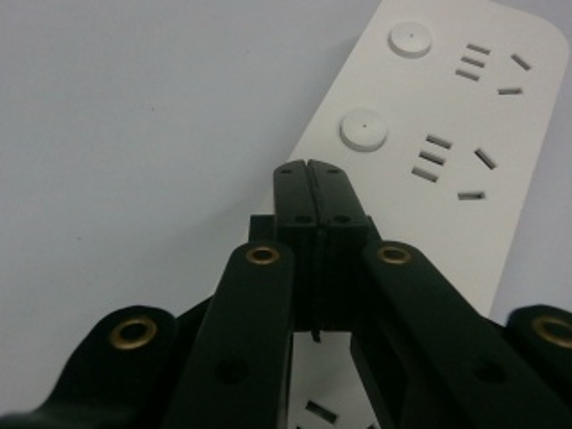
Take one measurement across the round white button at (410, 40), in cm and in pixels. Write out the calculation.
Physical size ≈ 1.5 cm
Edges: (390, 40), (431, 40)
Size in pixels = 431 − 390 = 41 px
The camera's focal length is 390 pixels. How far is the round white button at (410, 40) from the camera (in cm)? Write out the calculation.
Distance = focal length × physical size ÷ size in pixels = 390 × 1.5 ÷ 41 = 14.3 cm
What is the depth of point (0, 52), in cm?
18.6
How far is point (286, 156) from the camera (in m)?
0.16
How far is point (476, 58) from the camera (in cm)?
13.6
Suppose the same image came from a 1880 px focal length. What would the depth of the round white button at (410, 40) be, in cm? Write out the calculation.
Distance = focal length × physical size ÷ size in pixels = 1880 × 1.5 ÷ 41 = 68.8 cm
